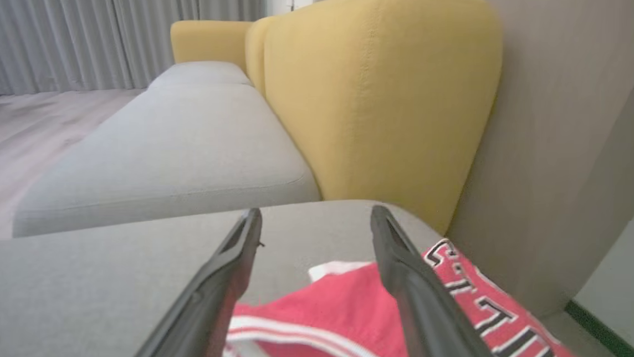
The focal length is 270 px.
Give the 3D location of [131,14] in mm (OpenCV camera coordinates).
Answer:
(-1836, -1631, 2703)

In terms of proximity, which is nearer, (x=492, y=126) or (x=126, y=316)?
(x=126, y=316)

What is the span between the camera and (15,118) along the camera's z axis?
6.451 ft

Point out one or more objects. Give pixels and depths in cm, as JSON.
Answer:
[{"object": "grey wall", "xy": [567, 111], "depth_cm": 42.0}, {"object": "garment", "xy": [356, 316], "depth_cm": 17.9}, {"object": "yellow backrest", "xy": [378, 88], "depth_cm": 44.9}]

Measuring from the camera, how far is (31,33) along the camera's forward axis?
99.07 inches

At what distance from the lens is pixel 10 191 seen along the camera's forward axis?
3.515ft

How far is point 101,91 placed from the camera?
2869 mm

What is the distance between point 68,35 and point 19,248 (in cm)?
349.4

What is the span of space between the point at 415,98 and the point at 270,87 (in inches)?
37.12

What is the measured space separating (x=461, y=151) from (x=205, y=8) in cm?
322.7

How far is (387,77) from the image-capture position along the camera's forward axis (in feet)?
1.45

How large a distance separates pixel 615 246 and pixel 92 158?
1.14 m

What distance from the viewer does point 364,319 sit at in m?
0.18

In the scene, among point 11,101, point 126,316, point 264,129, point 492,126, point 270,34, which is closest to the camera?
point 126,316

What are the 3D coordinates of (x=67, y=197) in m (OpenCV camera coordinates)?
(-0.430, 0.031, 0.452)

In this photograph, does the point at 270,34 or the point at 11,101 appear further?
the point at 11,101

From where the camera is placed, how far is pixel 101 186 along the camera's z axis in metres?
0.47

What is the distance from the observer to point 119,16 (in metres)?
2.68
